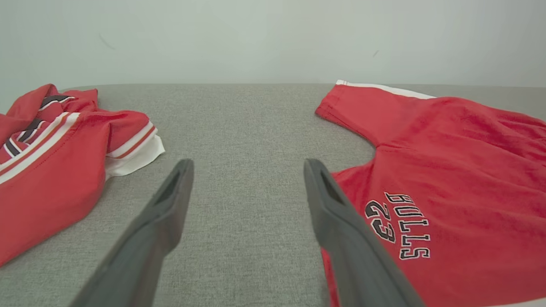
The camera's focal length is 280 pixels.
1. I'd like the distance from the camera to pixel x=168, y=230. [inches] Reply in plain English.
Measured from the camera, pixel x=168, y=230 is 3.1 in away.
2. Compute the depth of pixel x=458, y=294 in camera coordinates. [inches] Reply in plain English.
Pixel x=458, y=294 has a depth from the camera of 8.5 in.
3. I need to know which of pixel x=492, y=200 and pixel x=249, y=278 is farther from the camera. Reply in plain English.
Comparing how far pixel x=492, y=200 and pixel x=249, y=278 are from the camera, the farther is pixel x=492, y=200.
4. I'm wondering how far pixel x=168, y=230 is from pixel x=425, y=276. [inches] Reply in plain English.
Pixel x=425, y=276 and pixel x=168, y=230 sit about 8.4 in from each other.
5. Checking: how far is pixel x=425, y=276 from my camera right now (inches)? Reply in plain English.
The camera is separated from pixel x=425, y=276 by 8.7 in.
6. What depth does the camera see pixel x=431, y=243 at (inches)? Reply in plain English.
Pixel x=431, y=243 appears at a camera distance of 9.4 in.
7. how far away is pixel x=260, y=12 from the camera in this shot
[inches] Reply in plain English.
The estimated depth of pixel x=260, y=12 from the camera is 20.1 in.
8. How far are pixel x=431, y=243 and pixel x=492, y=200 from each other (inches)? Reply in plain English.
Measured in 3D, the distance from pixel x=431, y=243 to pixel x=492, y=200 is 3.4 in.
